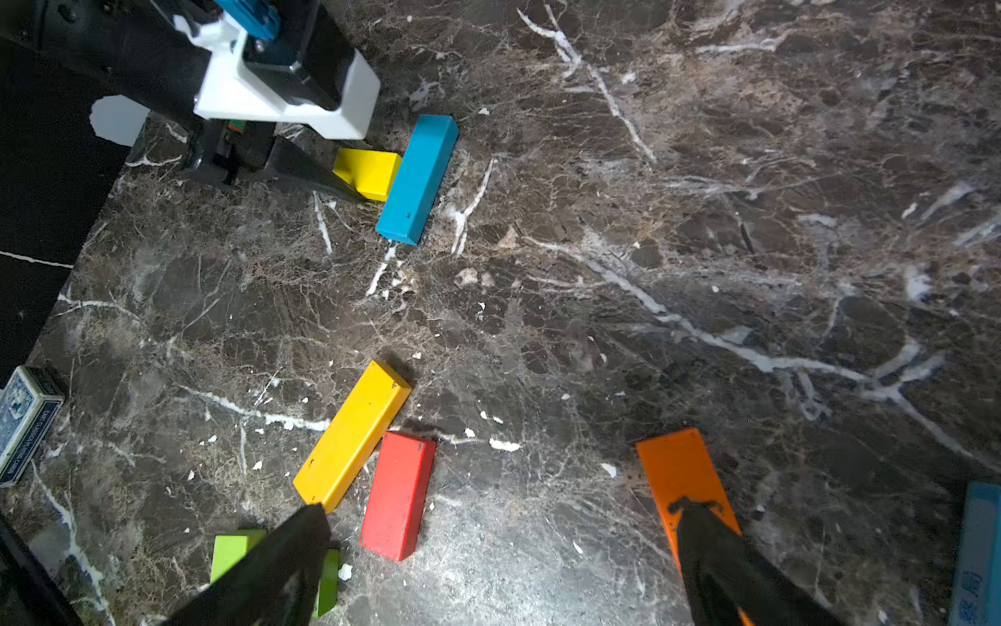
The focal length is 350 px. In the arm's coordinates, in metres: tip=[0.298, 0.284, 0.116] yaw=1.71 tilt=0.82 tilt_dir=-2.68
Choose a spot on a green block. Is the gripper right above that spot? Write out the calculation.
Green block: pixel (234, 544)
Spot straight below the gripper: (558, 482)
Gap right in the picture ≈ -0.211 m
Gap up in the picture ≈ -0.043 m
Picture right, in the arm's axes = (cos(yaw), sin(yaw)) = (cos(1.71), sin(1.71)) = (-0.139, 0.990)
Picture up, in the arm's axes = (-sin(yaw), cos(yaw)) = (-0.990, -0.139)
Move = gap right × picture right + gap up × picture up = -0.211 × (-0.139, 0.990) + (-0.043) × (-0.990, -0.139) = (0.072, -0.203) m
New position = tip + move = (0.298, 0.284) + (0.072, -0.203) = (0.370, 0.081) m
Length of the move = √(0.072² + (-0.203)²) = 0.215 m
Lined up (within 0.02 m)? 0.215 ≥ 0.02, so no
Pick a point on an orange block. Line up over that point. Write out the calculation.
Orange block: pixel (675, 459)
Spot straight below the gripper: (558, 482)
Gap right in the picture ≈ 0.056 m
Gap up in the picture ≈ 0.012 m
Picture right, in the arm's axes = (cos(yaw), sin(yaw)) = (cos(1.71), sin(1.71)) = (-0.139, 0.990)
Picture up, in the arm's axes = (-sin(yaw), cos(yaw)) = (-0.990, -0.139)
Move = gap right × picture right + gap up × picture up = 0.056 × (-0.139, 0.990) + 0.012 × (-0.990, -0.139) = (-0.020, 0.054) m
New position = tip + move = (0.298, 0.284) + (-0.020, 0.054) = (0.278, 0.338) m
Length of the move = √((-0.020)² + 0.054²) = 0.058 m
Lined up already (within 0.02 m)? 0.058 ≥ 0.02, so no
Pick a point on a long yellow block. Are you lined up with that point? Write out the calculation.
Long yellow block: pixel (342, 450)
Spot straight below the gripper: (558, 482)
Gap right in the picture ≈ -0.133 m
Gap up in the picture ≈ 0.013 m
Picture right, in the arm's axes = (cos(yaw), sin(yaw)) = (cos(1.71), sin(1.71)) = (-0.139, 0.990)
Picture up, in the arm's axes = (-sin(yaw), cos(yaw)) = (-0.990, -0.139)
Move = gap right × picture right + gap up × picture up = -0.133 × (-0.139, 0.990) + 0.013 × (-0.990, -0.139) = (0.006, -0.133) m
New position = tip + move = (0.298, 0.284) + (0.006, -0.133) = (0.304, 0.151) m
Length of the move = √(0.006² + (-0.133)²) = 0.133 m
Lined up (within 0.02 m)? 0.133 ≥ 0.02, so no
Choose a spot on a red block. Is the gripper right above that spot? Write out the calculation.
Red block: pixel (391, 525)
Spot straight below the gripper: (558, 482)
Gap right in the picture ≈ -0.093 m
Gap up in the picture ≈ -0.024 m
Picture right, in the arm's axes = (cos(yaw), sin(yaw)) = (cos(1.71), sin(1.71)) = (-0.139, 0.990)
Picture up, in the arm's axes = (-sin(yaw), cos(yaw)) = (-0.990, -0.139)
Move = gap right × picture right + gap up × picture up = -0.093 × (-0.139, 0.990) + (-0.024) × (-0.990, -0.139) = (0.037, -0.089) m
New position = tip + move = (0.298, 0.284) + (0.037, -0.089) = (0.335, 0.195) m
Length of the move = √(0.037² + (-0.089)²) = 0.096 m
Lined up (within 0.02 m)? 0.096 ≥ 0.02, so no
